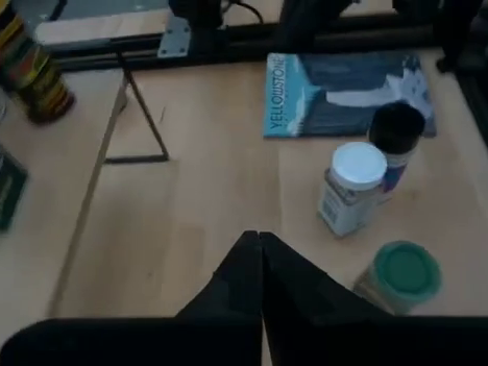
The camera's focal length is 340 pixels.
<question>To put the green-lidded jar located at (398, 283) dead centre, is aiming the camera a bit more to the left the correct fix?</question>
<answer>no</answer>
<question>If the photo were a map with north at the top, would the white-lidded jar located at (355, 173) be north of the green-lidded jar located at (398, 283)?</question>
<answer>yes</answer>
